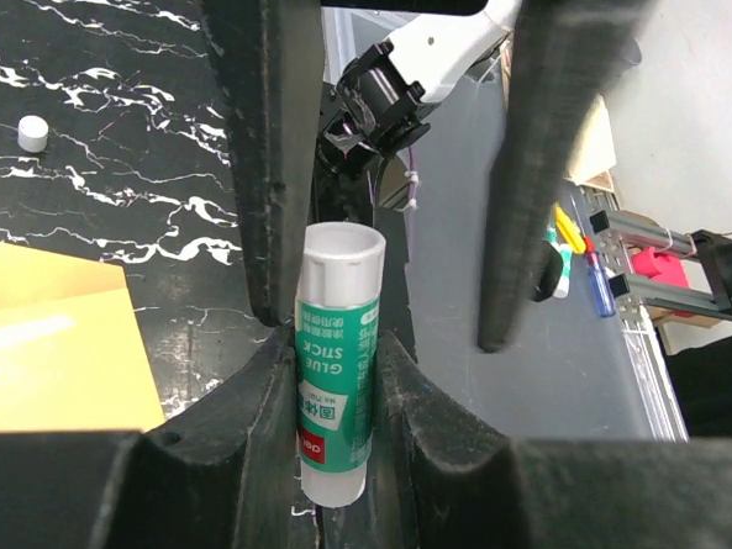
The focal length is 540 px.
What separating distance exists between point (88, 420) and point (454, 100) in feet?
2.058

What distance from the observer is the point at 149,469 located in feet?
0.134

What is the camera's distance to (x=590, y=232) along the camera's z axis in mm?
825

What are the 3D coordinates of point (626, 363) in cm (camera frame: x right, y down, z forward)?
(36.1, 12.3, 75.4)

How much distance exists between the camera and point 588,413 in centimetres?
66.4

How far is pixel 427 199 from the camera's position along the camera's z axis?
0.650 metres

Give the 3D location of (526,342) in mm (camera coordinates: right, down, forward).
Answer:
(193, 82, 651)

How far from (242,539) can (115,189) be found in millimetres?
431

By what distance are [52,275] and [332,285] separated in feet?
1.117

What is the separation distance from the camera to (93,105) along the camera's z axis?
45.3 centimetres

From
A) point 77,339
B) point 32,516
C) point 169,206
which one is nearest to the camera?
point 32,516

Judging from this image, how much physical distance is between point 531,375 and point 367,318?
0.559 metres

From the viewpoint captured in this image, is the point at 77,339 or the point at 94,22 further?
the point at 94,22

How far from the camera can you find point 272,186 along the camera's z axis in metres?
0.085

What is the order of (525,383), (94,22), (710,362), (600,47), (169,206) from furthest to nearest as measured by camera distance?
(710,362), (525,383), (94,22), (169,206), (600,47)

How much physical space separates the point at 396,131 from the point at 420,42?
0.078 m

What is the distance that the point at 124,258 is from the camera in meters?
0.417

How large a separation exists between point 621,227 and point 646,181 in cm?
179.0

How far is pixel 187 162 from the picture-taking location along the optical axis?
1.586 ft

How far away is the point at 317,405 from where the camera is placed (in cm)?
12.4

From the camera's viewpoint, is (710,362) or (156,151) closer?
(156,151)

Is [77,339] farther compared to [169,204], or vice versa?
[169,204]

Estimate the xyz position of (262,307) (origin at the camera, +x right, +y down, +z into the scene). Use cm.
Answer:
(-1.9, 0.6, 9.5)
